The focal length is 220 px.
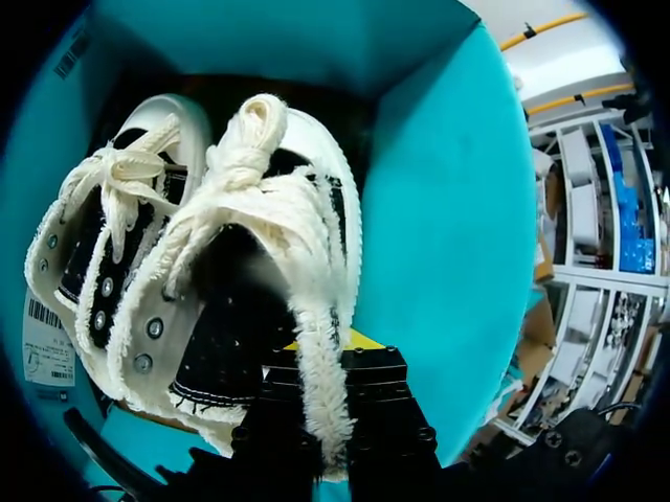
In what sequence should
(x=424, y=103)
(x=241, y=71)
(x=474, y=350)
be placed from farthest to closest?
(x=241, y=71) > (x=424, y=103) > (x=474, y=350)

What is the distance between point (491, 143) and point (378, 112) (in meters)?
0.12

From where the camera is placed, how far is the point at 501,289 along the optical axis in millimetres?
62

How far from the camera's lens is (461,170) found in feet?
0.28

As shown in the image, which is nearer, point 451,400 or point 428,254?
point 451,400

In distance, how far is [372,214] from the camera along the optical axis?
0.484ft

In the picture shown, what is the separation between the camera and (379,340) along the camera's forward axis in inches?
4.63

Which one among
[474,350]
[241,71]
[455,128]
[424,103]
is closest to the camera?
[474,350]

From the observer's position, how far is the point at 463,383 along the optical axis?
0.215ft

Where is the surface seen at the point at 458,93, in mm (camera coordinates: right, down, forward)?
(66, -85, 85)

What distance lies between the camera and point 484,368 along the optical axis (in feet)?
0.20

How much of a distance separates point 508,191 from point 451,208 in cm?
2.9

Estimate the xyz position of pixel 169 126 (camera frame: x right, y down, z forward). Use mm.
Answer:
(-100, -73, 88)

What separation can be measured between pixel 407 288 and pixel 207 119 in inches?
7.58

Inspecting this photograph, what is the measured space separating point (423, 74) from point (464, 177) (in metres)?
0.10

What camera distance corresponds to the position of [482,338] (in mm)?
65

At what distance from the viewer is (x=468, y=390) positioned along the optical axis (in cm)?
6.2

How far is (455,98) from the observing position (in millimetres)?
87

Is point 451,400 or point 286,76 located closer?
point 451,400

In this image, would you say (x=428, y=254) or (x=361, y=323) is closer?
(x=428, y=254)

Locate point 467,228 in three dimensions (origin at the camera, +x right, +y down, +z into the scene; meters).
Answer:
(0.054, -0.008, 0.081)

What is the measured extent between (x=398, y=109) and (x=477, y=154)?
0.09m

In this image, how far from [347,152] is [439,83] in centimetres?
9.8
